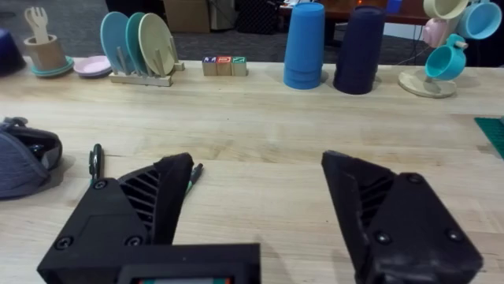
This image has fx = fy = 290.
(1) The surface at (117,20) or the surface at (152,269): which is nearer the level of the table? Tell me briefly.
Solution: The one that's lower is the surface at (117,20).
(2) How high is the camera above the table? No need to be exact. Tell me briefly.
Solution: The lens's height over the table is 0.28 m.
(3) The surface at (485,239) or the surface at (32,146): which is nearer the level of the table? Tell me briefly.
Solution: Of the surface at (485,239) and the surface at (32,146), the surface at (485,239) is lower.
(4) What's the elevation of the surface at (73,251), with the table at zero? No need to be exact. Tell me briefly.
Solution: Relative to the table, the height of the surface at (73,251) is 0.20 m.
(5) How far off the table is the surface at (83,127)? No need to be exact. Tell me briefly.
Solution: The surface at (83,127) is 0.00 m above the table.
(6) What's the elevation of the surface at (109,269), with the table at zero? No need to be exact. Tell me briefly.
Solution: The surface at (109,269) is 0.21 m above the table.
